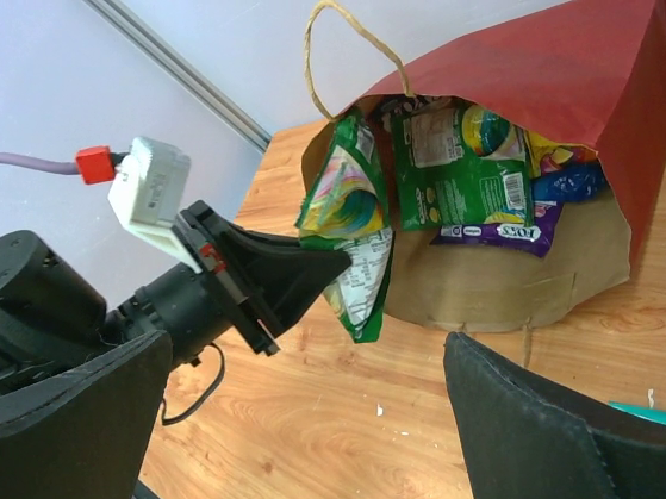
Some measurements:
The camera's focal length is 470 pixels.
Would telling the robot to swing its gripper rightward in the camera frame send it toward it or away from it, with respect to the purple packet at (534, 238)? toward it
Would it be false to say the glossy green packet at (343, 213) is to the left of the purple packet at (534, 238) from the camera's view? no
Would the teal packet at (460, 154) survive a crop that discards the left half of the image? yes
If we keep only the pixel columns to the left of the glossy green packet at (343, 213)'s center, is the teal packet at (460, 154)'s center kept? no
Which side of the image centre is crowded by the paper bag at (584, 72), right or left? right
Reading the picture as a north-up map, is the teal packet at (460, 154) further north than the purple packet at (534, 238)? yes
